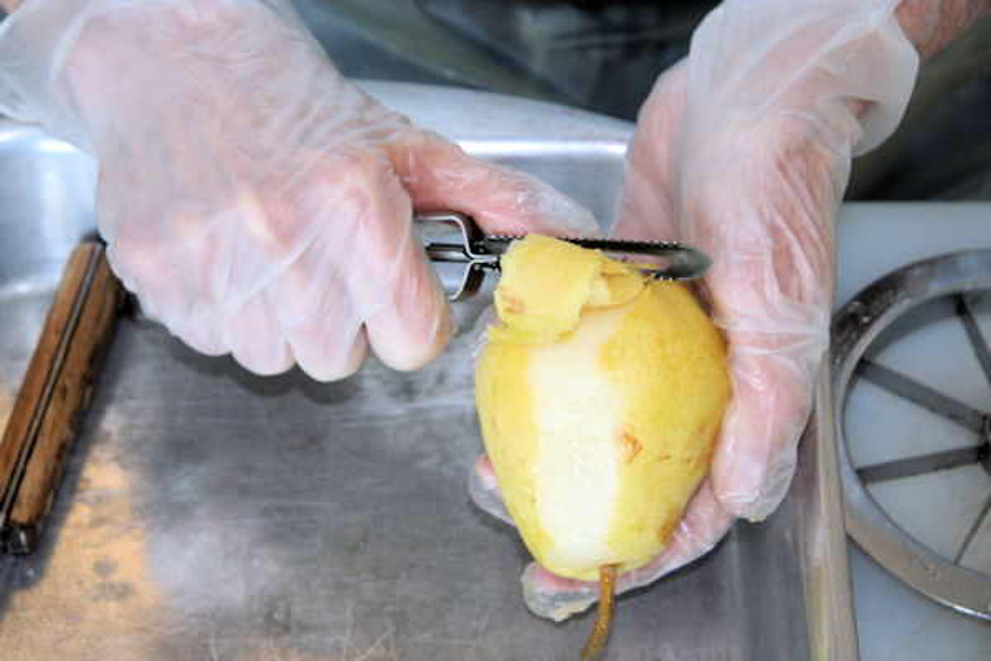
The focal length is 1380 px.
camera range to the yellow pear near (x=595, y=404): 37.2cm
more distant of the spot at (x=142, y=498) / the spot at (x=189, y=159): The spot at (x=142, y=498)
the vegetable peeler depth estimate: 40.3cm
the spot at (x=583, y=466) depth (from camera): 37.5cm
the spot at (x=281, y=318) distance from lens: 40.5cm
